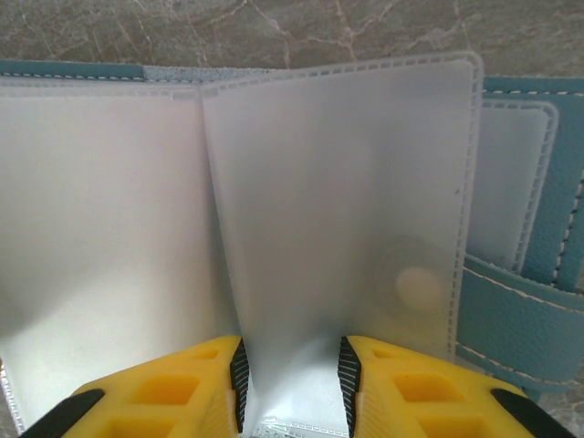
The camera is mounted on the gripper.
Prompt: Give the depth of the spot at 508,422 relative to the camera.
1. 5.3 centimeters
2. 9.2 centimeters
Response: 1

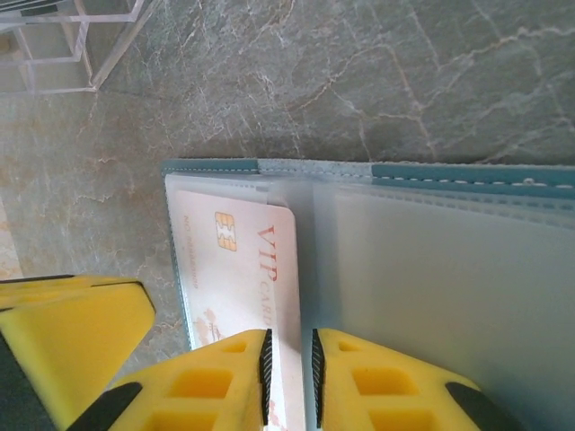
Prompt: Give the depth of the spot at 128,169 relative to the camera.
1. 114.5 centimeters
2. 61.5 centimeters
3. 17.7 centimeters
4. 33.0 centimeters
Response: 3

